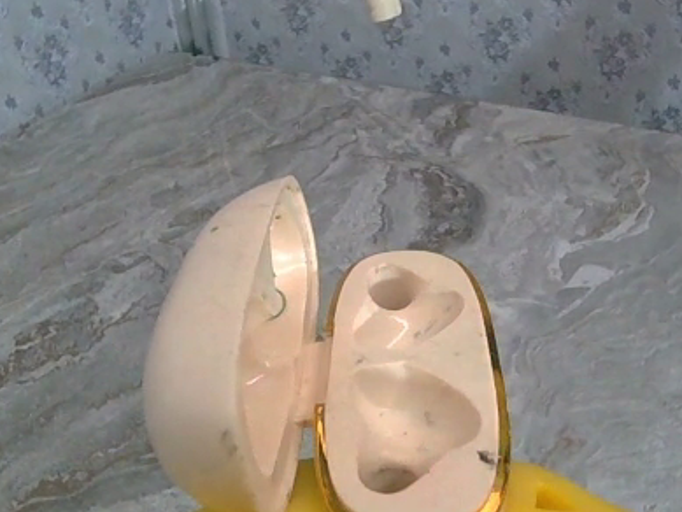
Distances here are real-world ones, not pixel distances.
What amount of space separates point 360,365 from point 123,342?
0.344 meters

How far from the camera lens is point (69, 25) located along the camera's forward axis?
2.207 feet

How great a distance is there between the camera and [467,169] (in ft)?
1.768

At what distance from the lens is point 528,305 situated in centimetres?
41.0

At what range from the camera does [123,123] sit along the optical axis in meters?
0.624

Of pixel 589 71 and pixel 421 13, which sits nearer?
pixel 589 71

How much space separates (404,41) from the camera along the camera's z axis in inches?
28.01

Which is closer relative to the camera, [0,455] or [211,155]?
[0,455]

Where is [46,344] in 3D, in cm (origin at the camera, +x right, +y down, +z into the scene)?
(-16.7, 5.0, 40.1)

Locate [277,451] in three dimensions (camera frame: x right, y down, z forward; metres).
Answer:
(-0.007, 0.021, 0.074)

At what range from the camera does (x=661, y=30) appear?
58.5 cm

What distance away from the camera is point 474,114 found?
0.617 metres

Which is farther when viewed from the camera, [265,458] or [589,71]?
[589,71]

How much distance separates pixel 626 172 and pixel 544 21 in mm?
188

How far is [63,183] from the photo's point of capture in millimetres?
544

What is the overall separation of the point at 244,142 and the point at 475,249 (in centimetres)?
23.3

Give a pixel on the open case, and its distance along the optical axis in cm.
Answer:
(411, 393), 8.0 cm

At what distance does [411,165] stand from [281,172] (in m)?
0.103
